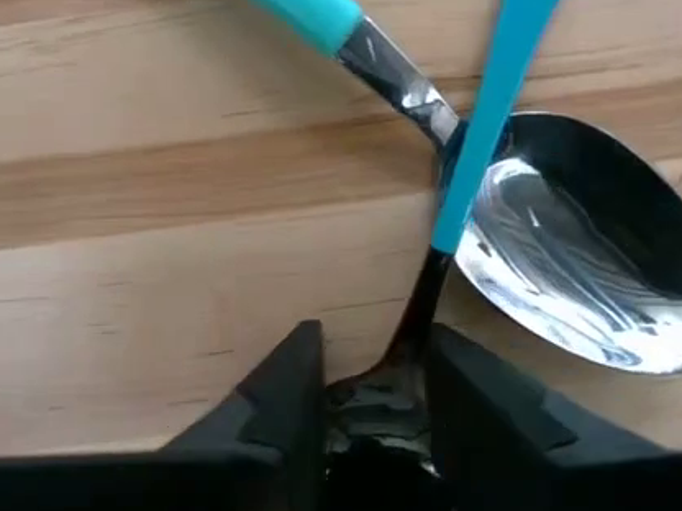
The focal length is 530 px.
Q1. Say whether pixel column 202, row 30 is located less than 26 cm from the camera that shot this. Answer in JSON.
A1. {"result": true}

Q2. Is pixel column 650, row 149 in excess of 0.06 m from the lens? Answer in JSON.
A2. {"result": true}

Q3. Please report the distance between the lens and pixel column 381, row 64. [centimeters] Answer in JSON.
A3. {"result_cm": 10.0}

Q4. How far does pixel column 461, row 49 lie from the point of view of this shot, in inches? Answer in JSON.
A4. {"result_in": 4.1}

